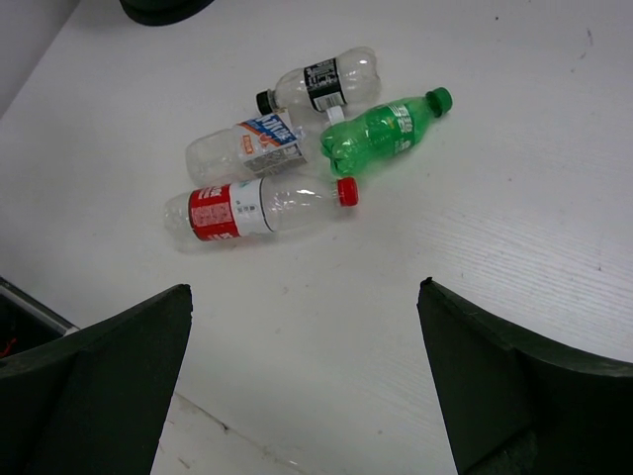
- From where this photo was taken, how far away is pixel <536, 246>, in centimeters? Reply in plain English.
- Pixel <536, 246> is at a depth of 39.5 centimeters.
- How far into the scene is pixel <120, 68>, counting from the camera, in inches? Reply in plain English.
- From the viewpoint of this photo, pixel <120, 68> is 24.8 inches away.
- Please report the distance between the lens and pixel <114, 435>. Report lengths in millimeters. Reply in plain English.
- The estimated depth of pixel <114, 435> from the camera is 92 millimeters.
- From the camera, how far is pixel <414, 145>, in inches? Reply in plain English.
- In this image, the depth of pixel <414, 145> is roughly 18.1 inches.
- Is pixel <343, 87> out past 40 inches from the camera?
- no
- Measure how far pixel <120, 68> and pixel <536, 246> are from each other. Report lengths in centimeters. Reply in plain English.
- From pixel <120, 68> to pixel <536, 246> it is 65.8 centimeters.
